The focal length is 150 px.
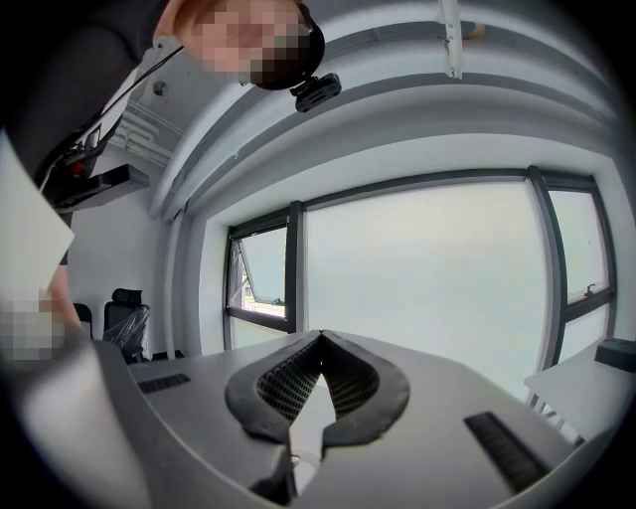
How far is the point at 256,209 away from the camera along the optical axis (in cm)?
111.3

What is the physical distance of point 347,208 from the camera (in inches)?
37.33

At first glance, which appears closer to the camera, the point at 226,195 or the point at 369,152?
the point at 369,152

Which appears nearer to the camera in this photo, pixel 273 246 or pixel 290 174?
pixel 290 174

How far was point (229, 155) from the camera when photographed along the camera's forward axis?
0.742m

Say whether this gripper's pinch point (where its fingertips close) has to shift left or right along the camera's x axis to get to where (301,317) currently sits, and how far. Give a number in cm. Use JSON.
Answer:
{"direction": "left", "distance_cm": 12.0}

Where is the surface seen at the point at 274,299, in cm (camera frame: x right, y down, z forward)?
(-43.5, 42.3, 135.0)

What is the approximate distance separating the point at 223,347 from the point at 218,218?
1.258 m

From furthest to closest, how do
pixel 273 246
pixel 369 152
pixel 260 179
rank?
1. pixel 273 246
2. pixel 260 179
3. pixel 369 152

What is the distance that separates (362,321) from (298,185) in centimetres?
87.4

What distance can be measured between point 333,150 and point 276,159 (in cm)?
40.0

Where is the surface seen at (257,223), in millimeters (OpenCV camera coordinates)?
(-552, -274, 1245)

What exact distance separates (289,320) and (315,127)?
1.150 m

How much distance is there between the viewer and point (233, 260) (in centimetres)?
139.9

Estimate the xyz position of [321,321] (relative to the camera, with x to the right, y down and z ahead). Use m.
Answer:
(0.001, 0.429, 0.920)

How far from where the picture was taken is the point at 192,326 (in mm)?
1164

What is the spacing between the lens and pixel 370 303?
2.642 ft

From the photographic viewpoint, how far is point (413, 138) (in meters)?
0.480

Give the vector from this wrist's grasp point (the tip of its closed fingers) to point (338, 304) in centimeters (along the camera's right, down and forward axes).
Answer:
(11.1, 25.1, 78.1)

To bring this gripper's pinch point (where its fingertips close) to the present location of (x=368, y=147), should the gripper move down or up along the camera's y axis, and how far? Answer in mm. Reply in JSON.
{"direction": "up", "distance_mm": 525}

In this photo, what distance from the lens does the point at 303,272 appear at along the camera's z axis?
0.990 meters

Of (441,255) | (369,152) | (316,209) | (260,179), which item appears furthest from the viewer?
(316,209)

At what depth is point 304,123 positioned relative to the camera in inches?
25.66

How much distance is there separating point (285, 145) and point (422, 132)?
0.737 meters

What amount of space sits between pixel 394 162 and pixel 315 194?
1.666ft

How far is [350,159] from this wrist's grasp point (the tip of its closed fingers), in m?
0.741
